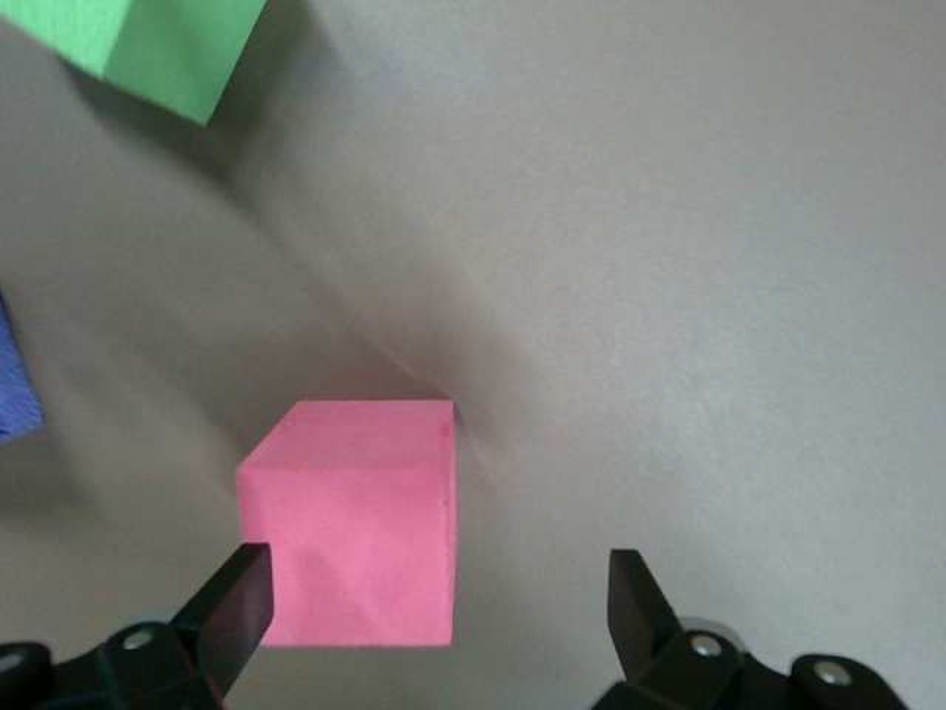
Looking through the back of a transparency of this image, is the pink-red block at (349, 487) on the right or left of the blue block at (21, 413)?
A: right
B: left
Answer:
B
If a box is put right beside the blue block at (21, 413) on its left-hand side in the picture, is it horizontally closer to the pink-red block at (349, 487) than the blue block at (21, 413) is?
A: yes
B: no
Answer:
B
